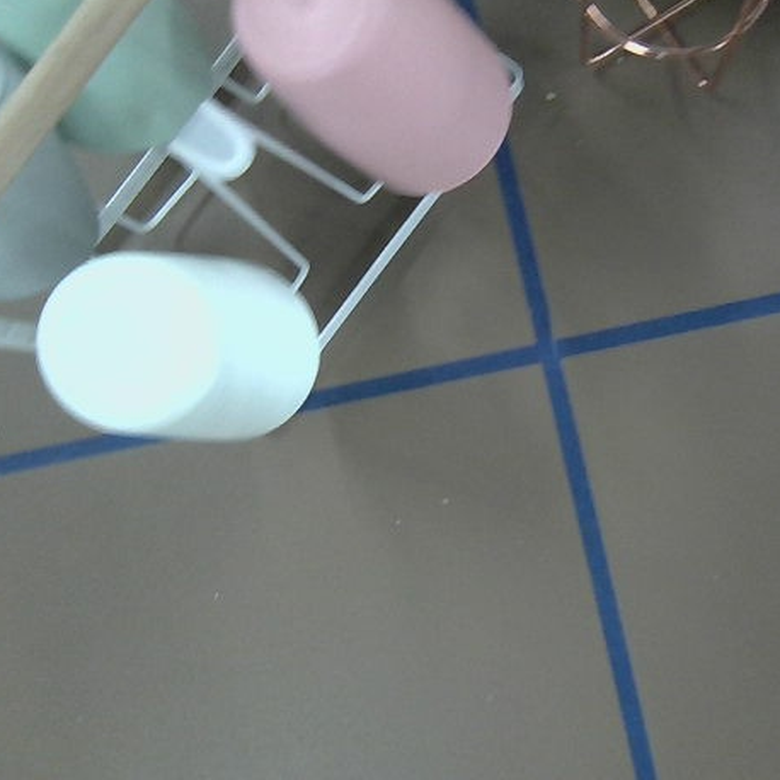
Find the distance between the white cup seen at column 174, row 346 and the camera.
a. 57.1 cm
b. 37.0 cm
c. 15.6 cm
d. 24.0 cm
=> d.
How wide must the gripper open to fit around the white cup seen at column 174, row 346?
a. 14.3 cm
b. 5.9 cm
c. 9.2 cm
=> b.
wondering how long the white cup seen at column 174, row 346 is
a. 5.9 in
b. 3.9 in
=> b.
